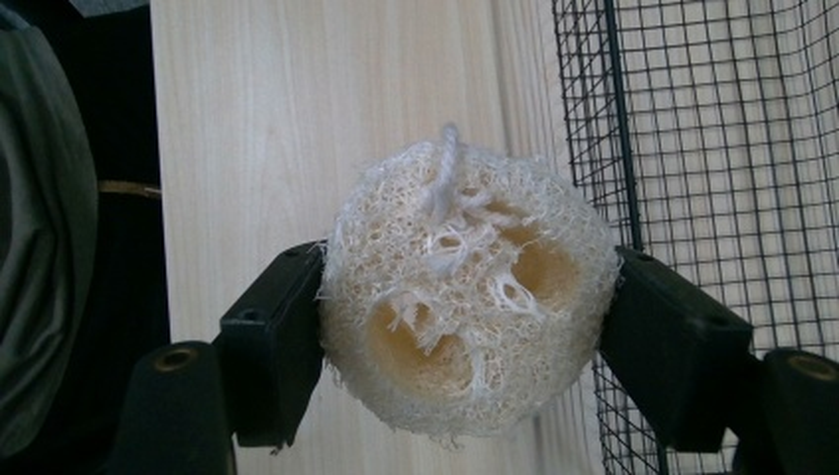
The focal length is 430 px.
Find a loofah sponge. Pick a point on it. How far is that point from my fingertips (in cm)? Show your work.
Where the fingertips would meet: at (452, 262), depth ≈ 11.2 cm
Loofah sponge: at (469, 274), depth ≈ 6.9 cm
Ahead = object depth - fingertip depth = 6.9 - 11.2 = -4.3 cm
Right of the fingertips ≈ -0.1 cm
Down from the fingertips ≈ -0.1 cm
Distance = √(ahead² + right² + down²) = √((-4.3)² + (-0.1)² + (-0.1)²) = 4.3 cm
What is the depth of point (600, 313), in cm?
7.8
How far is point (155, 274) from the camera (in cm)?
35.4
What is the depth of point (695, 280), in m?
0.248
